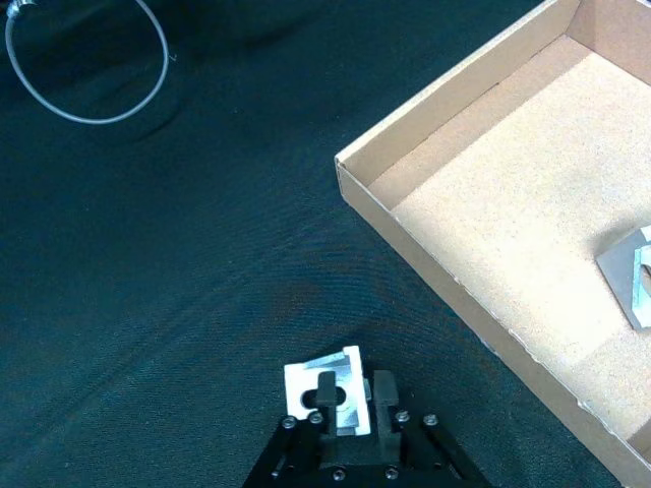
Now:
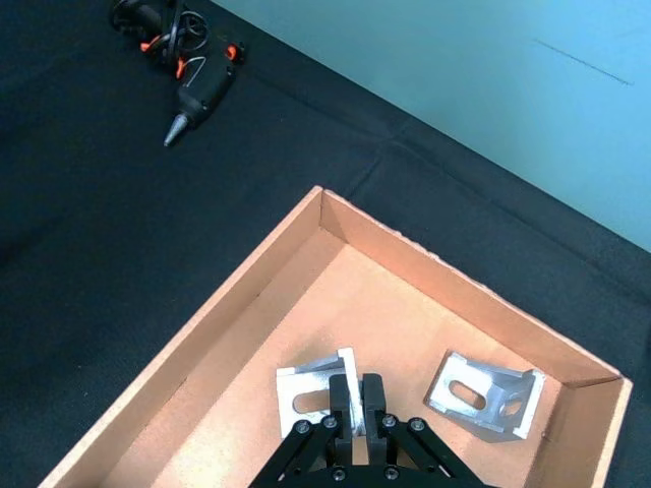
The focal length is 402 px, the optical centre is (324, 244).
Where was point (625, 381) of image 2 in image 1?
out of view
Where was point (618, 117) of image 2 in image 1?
out of view
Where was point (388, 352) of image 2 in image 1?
[630, 146]
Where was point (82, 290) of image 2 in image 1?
[341, 64]
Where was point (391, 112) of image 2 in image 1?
out of view
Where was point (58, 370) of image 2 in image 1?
[322, 117]
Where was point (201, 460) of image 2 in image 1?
[441, 195]
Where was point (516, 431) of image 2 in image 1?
out of view
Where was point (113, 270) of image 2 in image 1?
[366, 53]
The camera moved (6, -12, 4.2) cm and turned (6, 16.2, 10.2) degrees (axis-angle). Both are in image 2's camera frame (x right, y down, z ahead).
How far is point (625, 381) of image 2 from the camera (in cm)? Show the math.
In image 1: out of view, so can't triangulate
Depth by eye ≈ 20.3 cm
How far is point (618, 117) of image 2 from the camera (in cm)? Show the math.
In image 1: out of view, so can't triangulate
Depth by eye ≈ 48.8 cm
